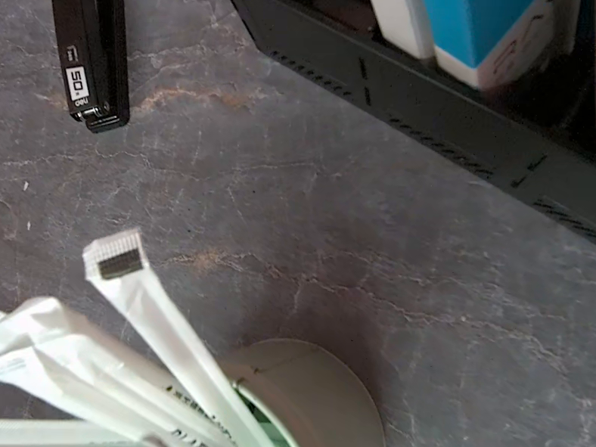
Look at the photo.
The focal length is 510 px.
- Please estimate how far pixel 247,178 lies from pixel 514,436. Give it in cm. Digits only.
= 19.0
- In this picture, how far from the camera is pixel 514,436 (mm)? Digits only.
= 278
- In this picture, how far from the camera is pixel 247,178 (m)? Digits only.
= 0.321
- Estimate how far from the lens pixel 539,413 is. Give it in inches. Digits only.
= 10.9
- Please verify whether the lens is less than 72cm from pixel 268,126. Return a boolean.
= True
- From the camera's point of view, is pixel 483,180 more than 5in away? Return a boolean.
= True
